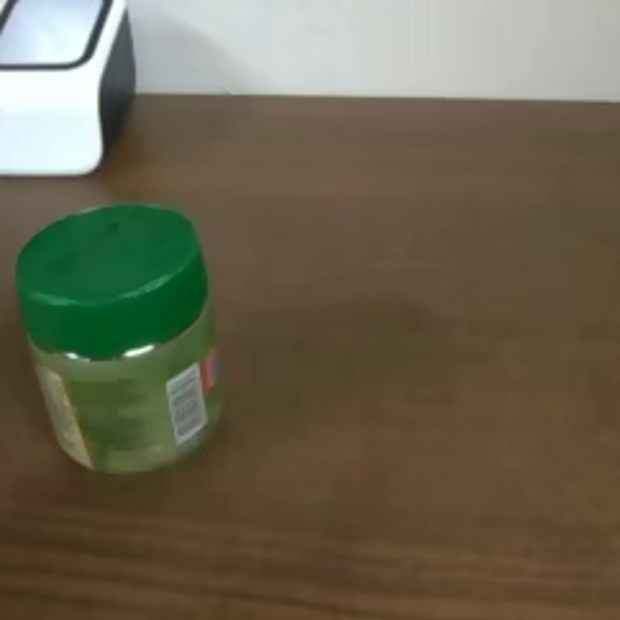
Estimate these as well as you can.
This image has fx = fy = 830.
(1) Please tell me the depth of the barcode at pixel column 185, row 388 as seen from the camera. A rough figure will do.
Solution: 30cm
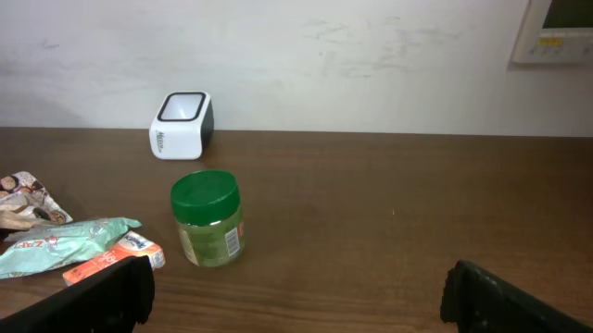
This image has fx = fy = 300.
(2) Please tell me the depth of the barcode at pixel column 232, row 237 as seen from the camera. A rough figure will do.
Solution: 30cm
